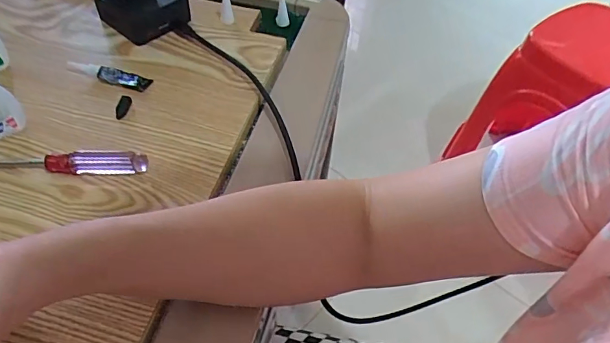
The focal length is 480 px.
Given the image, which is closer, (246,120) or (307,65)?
(246,120)

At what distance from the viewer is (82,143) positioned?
399mm

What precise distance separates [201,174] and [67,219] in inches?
4.19

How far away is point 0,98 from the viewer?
377 mm

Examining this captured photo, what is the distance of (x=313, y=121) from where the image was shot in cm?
67.1

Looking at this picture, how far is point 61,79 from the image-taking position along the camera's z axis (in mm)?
448

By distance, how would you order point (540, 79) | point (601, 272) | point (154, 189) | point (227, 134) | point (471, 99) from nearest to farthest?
1. point (601, 272)
2. point (154, 189)
3. point (227, 134)
4. point (540, 79)
5. point (471, 99)

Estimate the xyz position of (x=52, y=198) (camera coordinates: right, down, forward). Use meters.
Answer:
(-0.196, 0.021, 0.360)

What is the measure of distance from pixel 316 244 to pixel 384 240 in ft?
0.152

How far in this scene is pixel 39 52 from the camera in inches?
18.49

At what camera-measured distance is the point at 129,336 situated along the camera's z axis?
29.9 centimetres

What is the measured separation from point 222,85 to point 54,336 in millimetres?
260

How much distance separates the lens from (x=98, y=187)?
0.370m

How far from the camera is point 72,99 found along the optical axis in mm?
432

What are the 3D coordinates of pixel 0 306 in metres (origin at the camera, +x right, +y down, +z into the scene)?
(-0.151, 0.067, 0.229)

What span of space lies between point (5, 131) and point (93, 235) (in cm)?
20.3

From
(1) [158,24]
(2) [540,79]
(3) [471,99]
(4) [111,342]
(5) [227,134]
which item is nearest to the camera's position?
(4) [111,342]

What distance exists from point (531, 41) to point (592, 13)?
0.148 metres

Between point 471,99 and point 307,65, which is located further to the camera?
point 471,99

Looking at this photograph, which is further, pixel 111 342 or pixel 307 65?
pixel 307 65

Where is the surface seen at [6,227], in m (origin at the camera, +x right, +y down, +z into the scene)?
(-0.221, 0.042, 0.343)

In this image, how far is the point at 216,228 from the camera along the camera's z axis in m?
0.283

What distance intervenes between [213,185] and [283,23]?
25.9 centimetres
